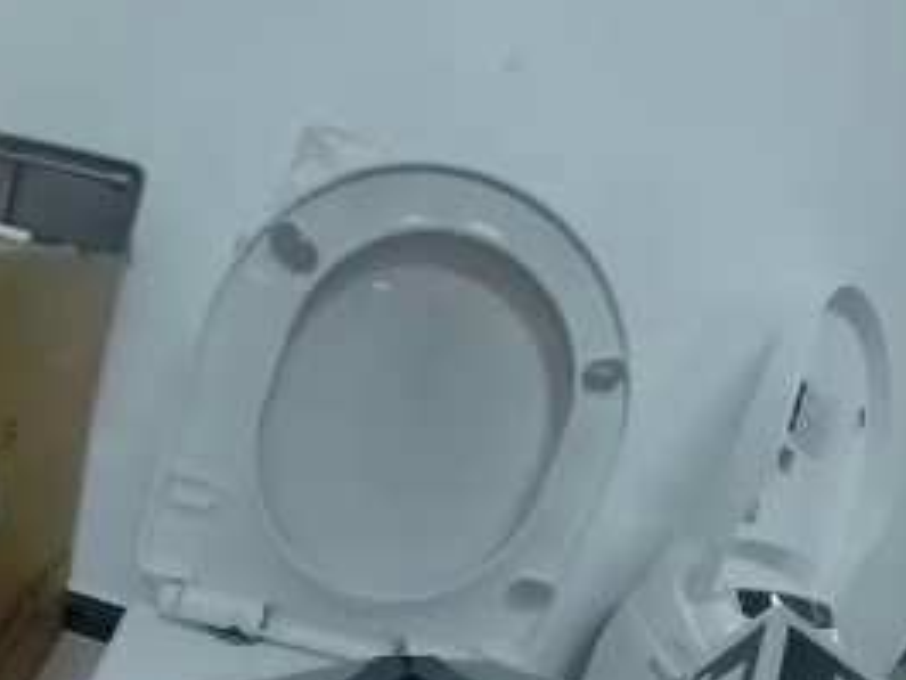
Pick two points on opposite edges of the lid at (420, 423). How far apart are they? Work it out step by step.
Physical size ≈ 34.5 cm
Edges: (200, 356), (602, 479)
Size in the image = √((602 − 200)² + (479 − 356)²) = 420 px
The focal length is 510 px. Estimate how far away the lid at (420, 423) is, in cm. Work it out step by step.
Distance = focal length × physical size ÷ size in the image = 510 × 34.5 ÷ 420 = 41.9 cm
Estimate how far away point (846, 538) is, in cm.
78.2
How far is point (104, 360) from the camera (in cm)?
64.8
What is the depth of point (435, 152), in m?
0.63
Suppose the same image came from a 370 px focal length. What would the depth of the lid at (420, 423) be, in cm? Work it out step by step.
Distance = focal length × physical size ÷ size in the image = 370 × 34.5 ÷ 420 = 30.4 cm
